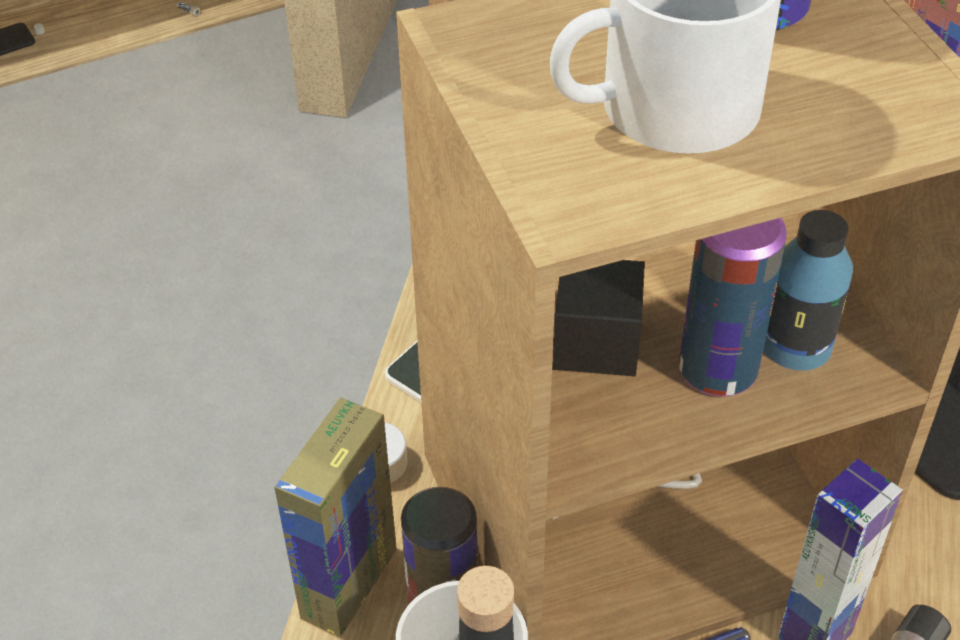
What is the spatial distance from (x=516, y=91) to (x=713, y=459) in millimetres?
269

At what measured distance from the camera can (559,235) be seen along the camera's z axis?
0.731m

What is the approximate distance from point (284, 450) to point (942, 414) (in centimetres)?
107.2

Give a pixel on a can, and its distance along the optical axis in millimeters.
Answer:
(438, 538), 974 millimeters

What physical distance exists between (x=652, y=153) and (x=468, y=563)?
36.2 centimetres

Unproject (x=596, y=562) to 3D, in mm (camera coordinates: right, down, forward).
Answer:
(91, 188, 1104)

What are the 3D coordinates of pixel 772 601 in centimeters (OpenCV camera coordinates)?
(22.2, 21.4, 107.9)

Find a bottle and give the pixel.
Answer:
[810,293]

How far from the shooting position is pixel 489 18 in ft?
2.821

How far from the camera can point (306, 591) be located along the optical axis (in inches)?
41.22

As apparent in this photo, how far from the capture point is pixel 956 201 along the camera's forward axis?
2.788 feet

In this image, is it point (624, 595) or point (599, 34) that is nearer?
point (599, 34)

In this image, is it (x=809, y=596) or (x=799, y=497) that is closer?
(x=809, y=596)

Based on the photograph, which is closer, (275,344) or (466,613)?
(466,613)

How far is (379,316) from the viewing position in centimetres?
220.7

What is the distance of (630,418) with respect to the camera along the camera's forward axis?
0.925 m

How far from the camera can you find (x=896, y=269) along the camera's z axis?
93.7cm

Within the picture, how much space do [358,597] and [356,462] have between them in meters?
0.149

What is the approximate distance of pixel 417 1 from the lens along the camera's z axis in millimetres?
2774
